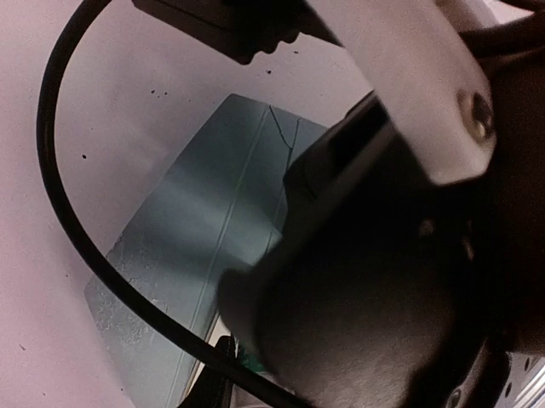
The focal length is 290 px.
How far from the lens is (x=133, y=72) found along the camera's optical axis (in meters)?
0.120

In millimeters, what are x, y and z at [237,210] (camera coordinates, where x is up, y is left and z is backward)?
(-5, 13, -133)

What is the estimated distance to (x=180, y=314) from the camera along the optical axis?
144mm

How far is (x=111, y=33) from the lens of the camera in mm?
115

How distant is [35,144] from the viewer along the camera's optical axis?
0.126 meters

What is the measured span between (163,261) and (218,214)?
0.126 feet

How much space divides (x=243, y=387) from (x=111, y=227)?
0.109 metres

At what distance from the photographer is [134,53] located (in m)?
0.118

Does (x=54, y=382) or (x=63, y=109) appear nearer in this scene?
(x=63, y=109)

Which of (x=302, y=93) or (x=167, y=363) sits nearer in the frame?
(x=302, y=93)

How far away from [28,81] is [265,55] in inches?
5.33

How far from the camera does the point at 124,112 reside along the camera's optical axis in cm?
12.4

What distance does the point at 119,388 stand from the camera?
0.525 feet

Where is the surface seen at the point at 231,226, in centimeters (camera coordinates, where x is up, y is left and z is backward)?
(-1.3, 1.6, -13.4)

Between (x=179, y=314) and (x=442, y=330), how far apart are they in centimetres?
14.0

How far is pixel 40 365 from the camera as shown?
0.160 m
